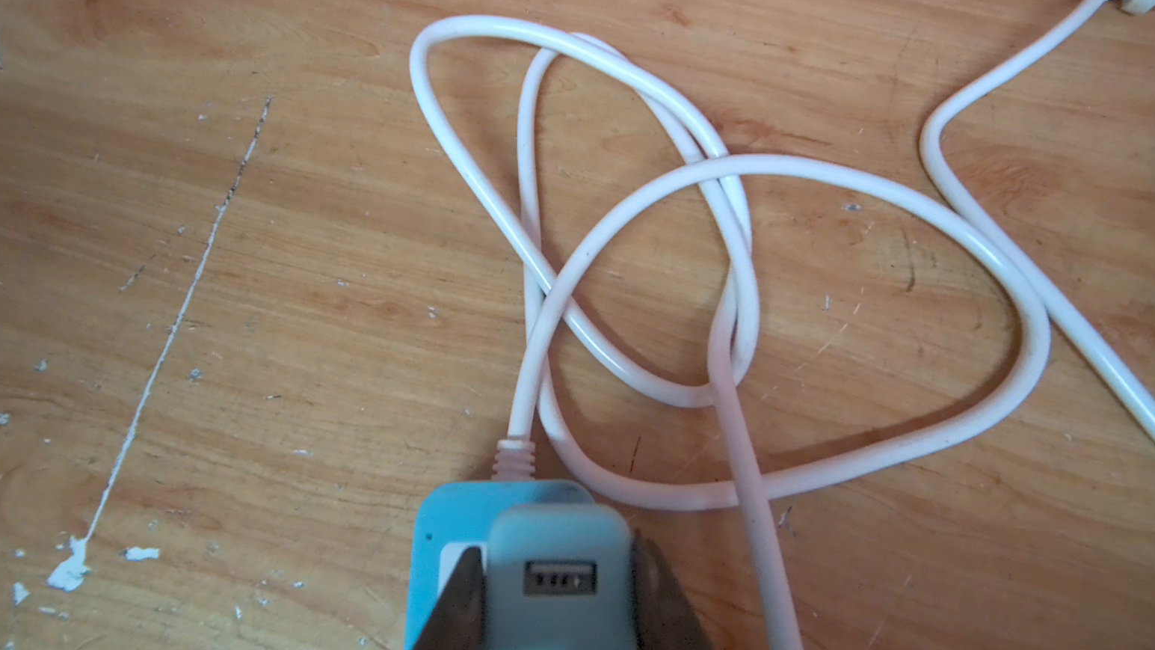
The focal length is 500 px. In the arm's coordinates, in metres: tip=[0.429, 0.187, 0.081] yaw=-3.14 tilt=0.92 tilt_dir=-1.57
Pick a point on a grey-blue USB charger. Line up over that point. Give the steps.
Grey-blue USB charger: pixel (558, 626)
Going straight down, the gripper lands at: (565, 573)
Offset right in the picture ≈ -0.001 m
Offset up in the picture ≈ -0.007 m
Picture right, in the arm's axes = (cos(yaw), sin(yaw)) = (cos(-3.14), sin(-3.14)) = (-1.000, -0.002)
Picture up, in the arm's axes = (-sin(yaw), cos(yaw)) = (0.002, -1.000)
Move = offset right × picture right + offset up × picture up = -0.001 × (-1.000, -0.002) + (-0.007) × (0.002, -1.000) = (0.001, 0.007) m
New position = tip + move = (0.429, 0.187) + (0.001, 0.007) = (0.430, 0.194) m
Length of the move = √(0.001² + 0.007²) = 0.007 m
Lined up to begin with (within 0.02 m)? 0.007 < 0.02, so yes
